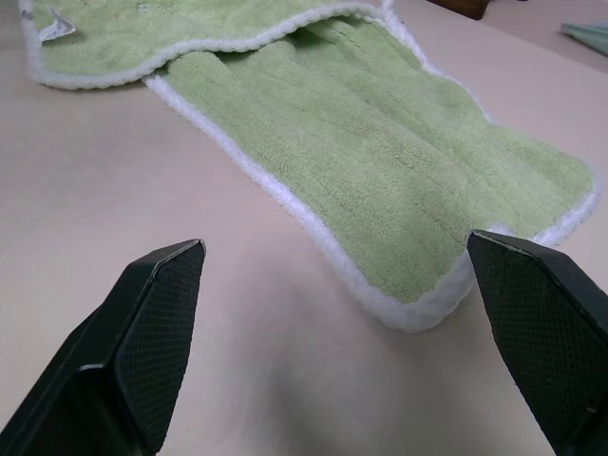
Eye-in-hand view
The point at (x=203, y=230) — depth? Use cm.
17.3 cm

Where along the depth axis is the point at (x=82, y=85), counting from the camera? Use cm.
23.8 cm

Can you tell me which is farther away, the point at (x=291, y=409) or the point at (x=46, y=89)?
the point at (x=46, y=89)

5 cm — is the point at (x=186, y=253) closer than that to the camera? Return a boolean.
false

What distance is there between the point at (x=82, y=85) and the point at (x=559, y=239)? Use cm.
29.0 cm

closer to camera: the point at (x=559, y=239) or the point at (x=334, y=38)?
the point at (x=559, y=239)

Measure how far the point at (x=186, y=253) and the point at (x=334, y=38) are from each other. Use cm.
25.9 cm

